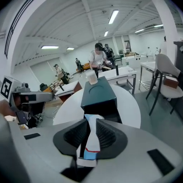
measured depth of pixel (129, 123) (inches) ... 6.4
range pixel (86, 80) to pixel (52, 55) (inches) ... 157.5
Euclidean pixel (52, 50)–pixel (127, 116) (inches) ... 205.2
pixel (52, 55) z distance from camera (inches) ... 147.9
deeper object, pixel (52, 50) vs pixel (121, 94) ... pixel (52, 50)
